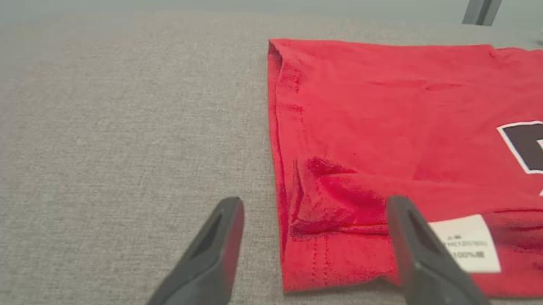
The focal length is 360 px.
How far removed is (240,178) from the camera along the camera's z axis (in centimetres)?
19.8

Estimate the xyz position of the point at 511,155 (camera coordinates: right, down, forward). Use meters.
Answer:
(0.143, 0.001, 0.196)

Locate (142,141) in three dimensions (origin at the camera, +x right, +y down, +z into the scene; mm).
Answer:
(-75, -6, 227)

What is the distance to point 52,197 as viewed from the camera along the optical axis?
0.649 ft

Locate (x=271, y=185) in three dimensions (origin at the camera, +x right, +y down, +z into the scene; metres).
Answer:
(0.001, 0.018, 0.194)

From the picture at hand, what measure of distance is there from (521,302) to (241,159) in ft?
0.517

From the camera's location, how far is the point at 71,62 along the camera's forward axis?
0.313 meters

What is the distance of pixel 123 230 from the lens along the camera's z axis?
0.179 m

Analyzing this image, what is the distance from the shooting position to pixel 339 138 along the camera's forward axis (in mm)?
212

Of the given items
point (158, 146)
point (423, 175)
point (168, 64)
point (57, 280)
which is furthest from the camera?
point (168, 64)

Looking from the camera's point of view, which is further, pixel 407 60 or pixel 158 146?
pixel 407 60

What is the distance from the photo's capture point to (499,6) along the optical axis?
0.651m

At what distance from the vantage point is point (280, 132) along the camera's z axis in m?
0.214

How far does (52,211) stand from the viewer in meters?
0.191

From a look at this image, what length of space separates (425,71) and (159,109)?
195mm

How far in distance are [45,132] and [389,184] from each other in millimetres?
209

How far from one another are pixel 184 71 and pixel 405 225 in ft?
0.778

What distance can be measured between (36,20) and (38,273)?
1.096 ft

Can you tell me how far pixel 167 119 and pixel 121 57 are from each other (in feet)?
0.346

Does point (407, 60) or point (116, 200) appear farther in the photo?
point (407, 60)

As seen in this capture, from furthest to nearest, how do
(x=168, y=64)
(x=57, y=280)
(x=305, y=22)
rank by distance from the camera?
(x=305, y=22), (x=168, y=64), (x=57, y=280)

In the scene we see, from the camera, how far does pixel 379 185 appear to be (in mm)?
159

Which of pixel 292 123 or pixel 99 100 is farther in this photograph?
pixel 99 100
